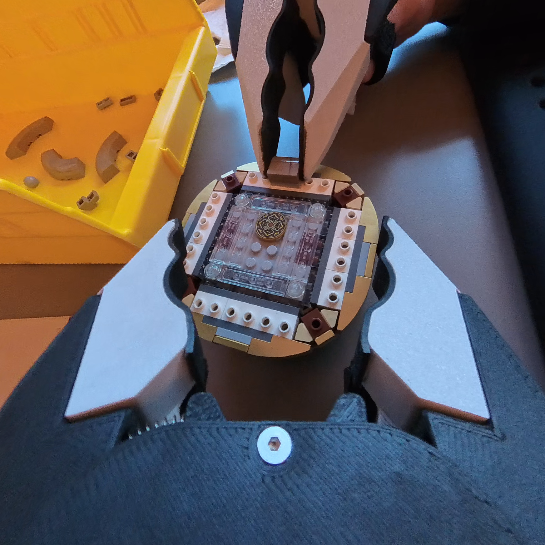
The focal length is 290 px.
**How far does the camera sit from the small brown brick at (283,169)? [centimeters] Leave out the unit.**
14.0

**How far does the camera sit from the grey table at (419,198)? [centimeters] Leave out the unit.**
17.3

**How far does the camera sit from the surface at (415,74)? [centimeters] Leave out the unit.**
21.3

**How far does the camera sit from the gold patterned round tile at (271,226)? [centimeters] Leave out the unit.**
13.8

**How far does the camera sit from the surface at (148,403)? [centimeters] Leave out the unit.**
6.7

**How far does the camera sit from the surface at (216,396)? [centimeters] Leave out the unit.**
15.9

